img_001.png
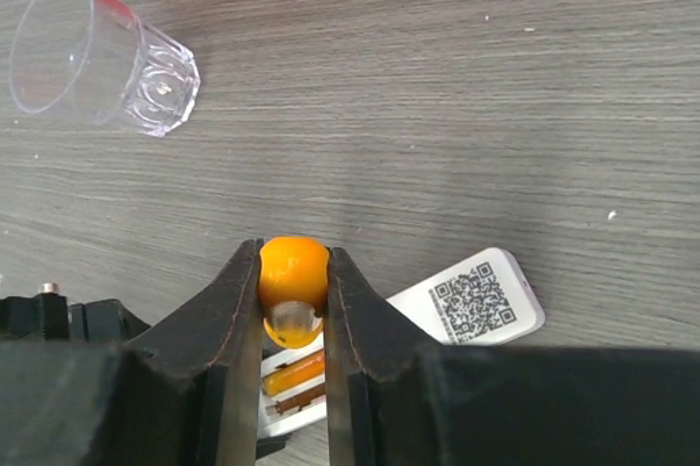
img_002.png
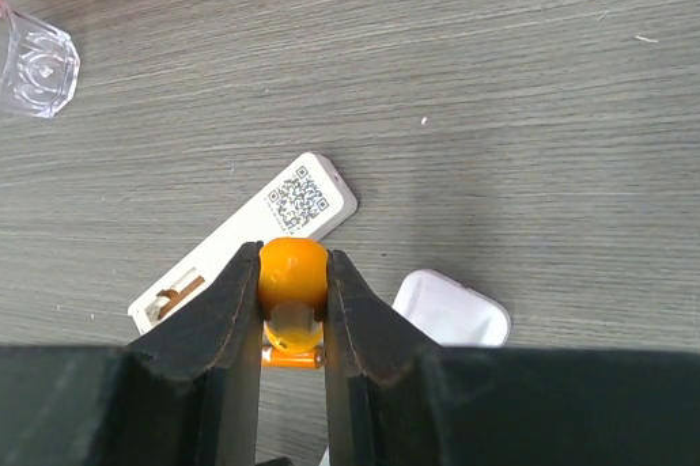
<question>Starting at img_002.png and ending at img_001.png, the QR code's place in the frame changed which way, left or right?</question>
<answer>Right</answer>
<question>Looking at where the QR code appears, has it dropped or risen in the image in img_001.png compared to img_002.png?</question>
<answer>Dropped</answer>
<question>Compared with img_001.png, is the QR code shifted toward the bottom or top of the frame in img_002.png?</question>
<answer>Top</answer>
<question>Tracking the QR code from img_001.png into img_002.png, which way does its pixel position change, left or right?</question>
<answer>Left</answer>
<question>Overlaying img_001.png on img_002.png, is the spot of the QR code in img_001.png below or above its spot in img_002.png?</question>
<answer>Below</answer>
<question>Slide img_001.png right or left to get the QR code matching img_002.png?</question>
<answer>Left</answer>
